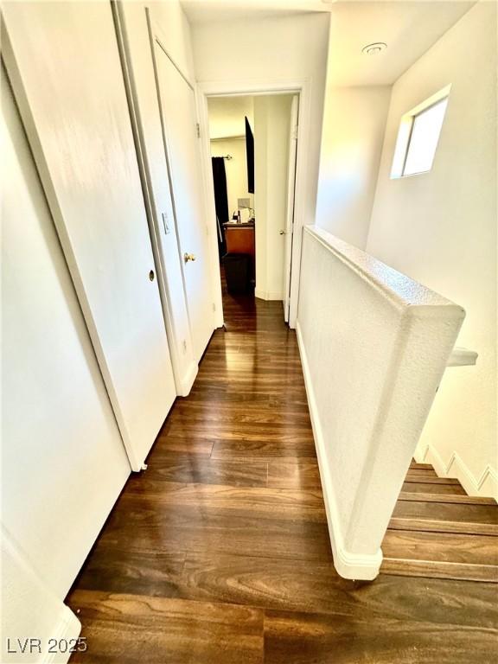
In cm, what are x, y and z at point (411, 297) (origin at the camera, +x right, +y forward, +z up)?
(36, 57, 8)

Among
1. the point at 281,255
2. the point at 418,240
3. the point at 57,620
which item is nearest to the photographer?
the point at 57,620

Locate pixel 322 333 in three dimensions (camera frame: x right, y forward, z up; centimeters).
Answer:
(42, 144, -1)

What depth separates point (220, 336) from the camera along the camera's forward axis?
276 cm

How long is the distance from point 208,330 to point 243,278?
154cm

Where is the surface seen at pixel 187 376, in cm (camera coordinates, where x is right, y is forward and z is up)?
(-47, 193, -34)

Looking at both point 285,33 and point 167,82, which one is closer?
point 167,82

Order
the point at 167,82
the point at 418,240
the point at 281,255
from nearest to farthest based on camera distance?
the point at 167,82 → the point at 418,240 → the point at 281,255

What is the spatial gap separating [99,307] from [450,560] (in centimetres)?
165

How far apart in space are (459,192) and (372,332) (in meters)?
1.87

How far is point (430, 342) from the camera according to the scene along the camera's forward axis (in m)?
0.56

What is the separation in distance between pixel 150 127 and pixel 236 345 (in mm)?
1789

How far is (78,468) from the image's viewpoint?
955mm

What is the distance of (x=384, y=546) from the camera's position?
99 centimetres

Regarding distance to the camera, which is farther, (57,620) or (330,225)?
(330,225)

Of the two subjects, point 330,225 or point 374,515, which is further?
point 330,225

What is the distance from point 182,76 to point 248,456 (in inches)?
99.3

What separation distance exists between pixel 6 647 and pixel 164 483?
0.70 meters

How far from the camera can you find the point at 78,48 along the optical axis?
88 centimetres

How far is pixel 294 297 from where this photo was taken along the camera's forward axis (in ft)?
9.06

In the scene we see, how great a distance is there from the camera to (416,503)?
1233mm

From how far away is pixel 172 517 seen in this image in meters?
1.17

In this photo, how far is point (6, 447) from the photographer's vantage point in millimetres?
686
